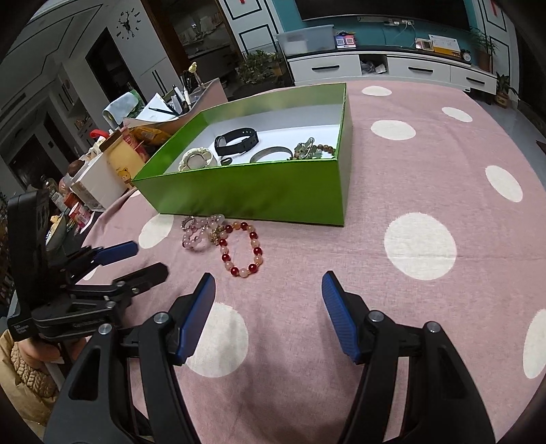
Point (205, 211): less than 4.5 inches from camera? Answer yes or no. No.
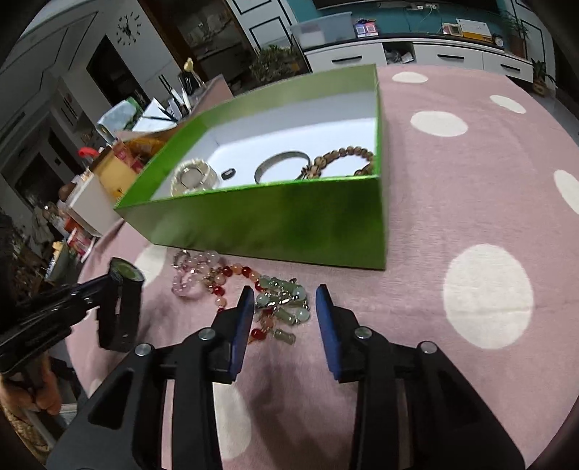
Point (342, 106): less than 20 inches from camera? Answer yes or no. Yes.
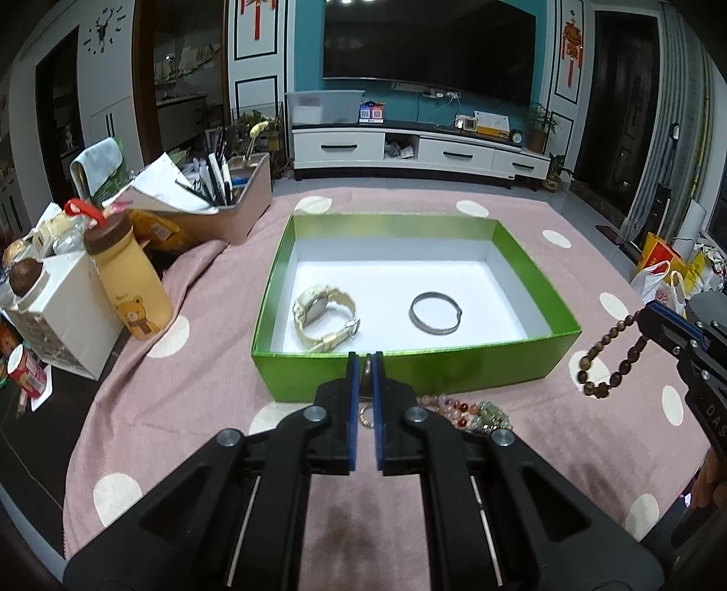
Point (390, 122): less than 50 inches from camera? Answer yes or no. No.
